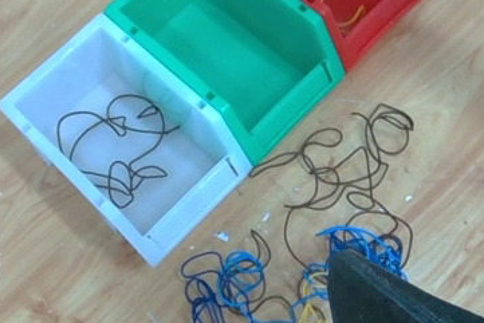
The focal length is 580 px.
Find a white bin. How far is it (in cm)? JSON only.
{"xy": [103, 69], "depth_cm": 54.1}
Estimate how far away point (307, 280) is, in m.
0.490
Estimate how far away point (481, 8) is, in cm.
55.9
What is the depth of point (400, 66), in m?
0.546
